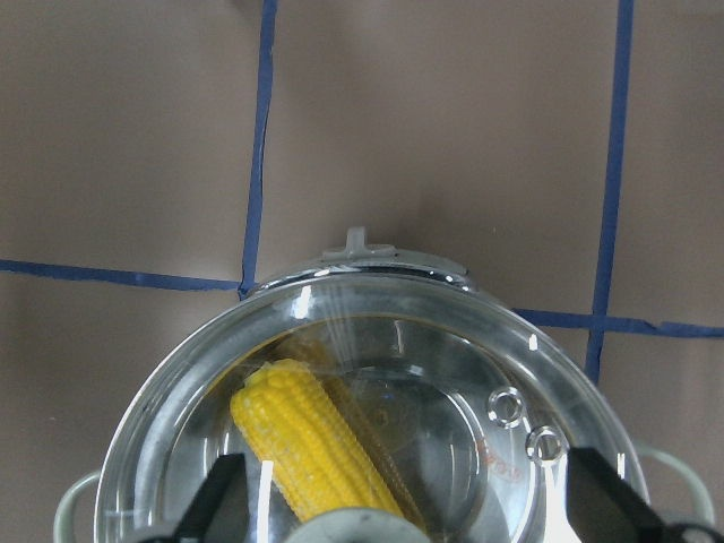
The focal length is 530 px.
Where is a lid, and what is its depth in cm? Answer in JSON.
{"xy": [380, 387], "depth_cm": 32.1}
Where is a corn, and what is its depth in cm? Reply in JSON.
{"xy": [290, 423], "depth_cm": 27.8}
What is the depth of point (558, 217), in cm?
35.1
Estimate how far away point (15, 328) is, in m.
0.379
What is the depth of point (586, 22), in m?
0.347
